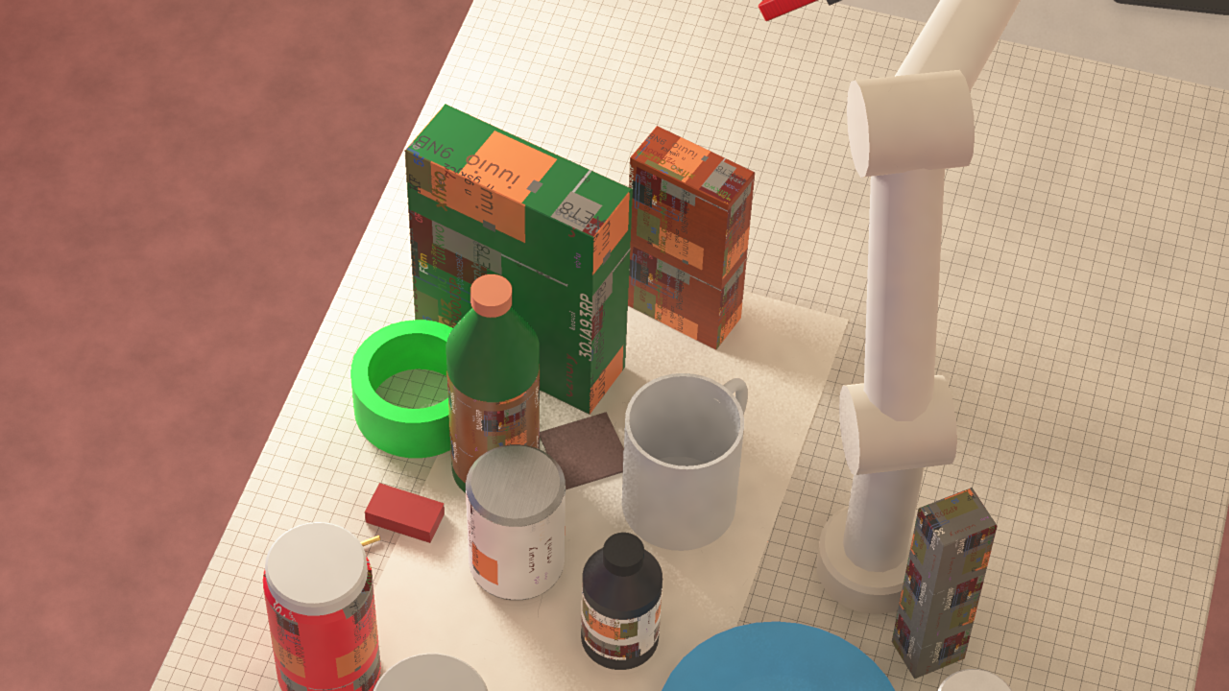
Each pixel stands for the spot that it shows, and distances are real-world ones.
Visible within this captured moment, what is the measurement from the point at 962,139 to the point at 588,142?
2.087ft

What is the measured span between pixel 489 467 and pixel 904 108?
0.44m

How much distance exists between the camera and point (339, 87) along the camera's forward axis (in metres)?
3.52

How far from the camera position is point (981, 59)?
1.80 metres

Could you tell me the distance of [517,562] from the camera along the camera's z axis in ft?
6.43

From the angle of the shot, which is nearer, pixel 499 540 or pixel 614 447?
pixel 499 540

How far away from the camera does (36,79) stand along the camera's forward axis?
3.51 meters

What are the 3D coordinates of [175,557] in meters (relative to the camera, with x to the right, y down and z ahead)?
(-0.513, 0.247, 3.052)

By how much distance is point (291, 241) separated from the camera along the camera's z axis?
335.0 centimetres

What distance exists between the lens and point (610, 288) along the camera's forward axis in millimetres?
2024

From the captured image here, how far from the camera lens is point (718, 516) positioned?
2.02 m

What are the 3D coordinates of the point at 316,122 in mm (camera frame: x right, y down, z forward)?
(-396, -297, 3477)

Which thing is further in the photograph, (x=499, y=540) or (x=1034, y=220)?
(x=1034, y=220)

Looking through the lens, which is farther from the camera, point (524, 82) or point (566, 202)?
point (524, 82)

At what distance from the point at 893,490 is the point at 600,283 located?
0.28 meters

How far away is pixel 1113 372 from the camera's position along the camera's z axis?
84.81 inches

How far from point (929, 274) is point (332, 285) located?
5.337 ft
